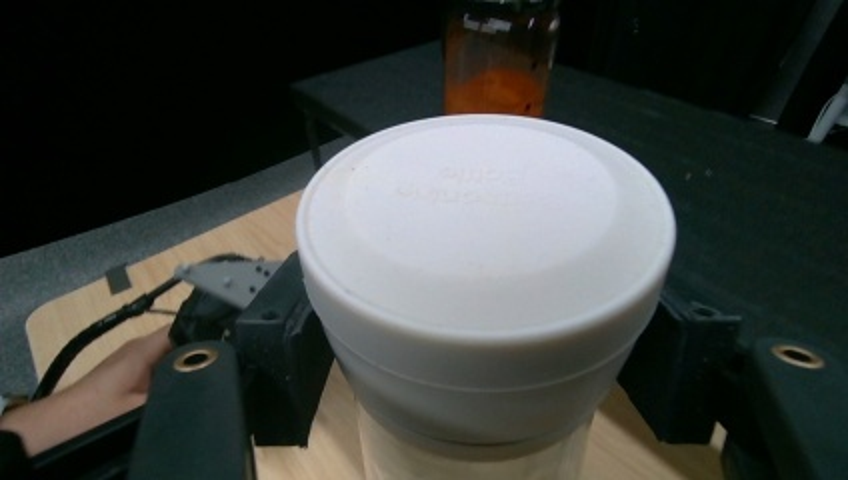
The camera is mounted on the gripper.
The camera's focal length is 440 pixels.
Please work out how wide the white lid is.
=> 5.2 centimetres
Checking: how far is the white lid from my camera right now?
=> 6.5 centimetres
